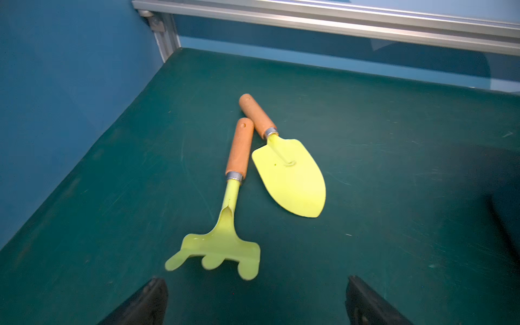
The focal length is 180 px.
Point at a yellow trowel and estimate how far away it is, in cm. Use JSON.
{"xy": [289, 174], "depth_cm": 20.1}
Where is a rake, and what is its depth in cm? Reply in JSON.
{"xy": [225, 233], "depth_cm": 16.5}
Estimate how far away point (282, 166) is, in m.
0.203
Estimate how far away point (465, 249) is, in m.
0.174
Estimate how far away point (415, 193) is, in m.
0.205
